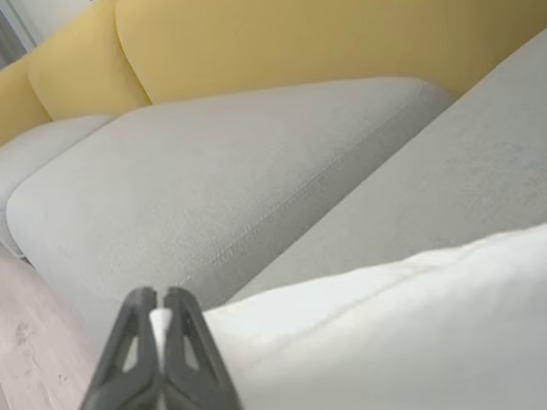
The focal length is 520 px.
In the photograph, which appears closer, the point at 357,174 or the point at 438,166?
the point at 438,166

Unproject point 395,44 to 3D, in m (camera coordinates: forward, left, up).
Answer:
(0.865, -0.177, 0.240)

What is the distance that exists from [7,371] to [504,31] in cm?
124.7

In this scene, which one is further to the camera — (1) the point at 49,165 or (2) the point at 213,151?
(1) the point at 49,165

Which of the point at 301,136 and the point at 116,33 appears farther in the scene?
the point at 116,33

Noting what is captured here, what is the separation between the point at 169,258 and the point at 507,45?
1.792ft

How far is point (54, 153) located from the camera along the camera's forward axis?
5.041 feet

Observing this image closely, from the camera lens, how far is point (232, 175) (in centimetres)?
69.7

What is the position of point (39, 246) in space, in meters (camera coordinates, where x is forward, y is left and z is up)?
(0.945, 0.454, -0.078)

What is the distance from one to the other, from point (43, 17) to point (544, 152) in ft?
9.054

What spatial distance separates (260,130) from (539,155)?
430mm

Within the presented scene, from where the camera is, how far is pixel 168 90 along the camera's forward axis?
147.9 centimetres

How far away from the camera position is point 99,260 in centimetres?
68.3

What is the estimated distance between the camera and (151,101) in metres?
1.605

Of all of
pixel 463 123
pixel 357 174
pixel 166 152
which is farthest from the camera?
pixel 166 152

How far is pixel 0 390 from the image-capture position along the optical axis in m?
1.137

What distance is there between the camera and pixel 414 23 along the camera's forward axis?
0.823 meters

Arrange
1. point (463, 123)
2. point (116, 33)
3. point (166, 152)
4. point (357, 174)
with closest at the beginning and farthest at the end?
point (463, 123)
point (357, 174)
point (166, 152)
point (116, 33)

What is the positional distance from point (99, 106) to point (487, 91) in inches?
61.85

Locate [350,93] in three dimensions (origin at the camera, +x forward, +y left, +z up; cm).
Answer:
(79.8, -10.5, 15.7)

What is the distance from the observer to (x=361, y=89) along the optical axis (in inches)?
31.51

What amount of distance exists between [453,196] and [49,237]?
0.730 metres

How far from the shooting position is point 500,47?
31.34 inches
